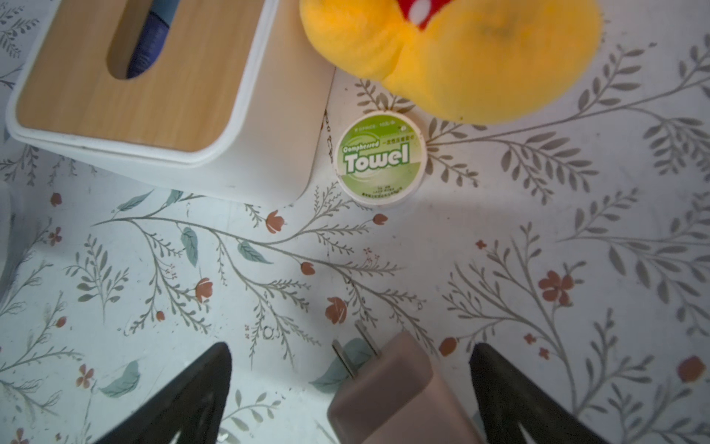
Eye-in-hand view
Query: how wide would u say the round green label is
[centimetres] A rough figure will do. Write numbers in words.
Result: four centimetres
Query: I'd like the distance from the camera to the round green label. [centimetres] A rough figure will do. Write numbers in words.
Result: twelve centimetres
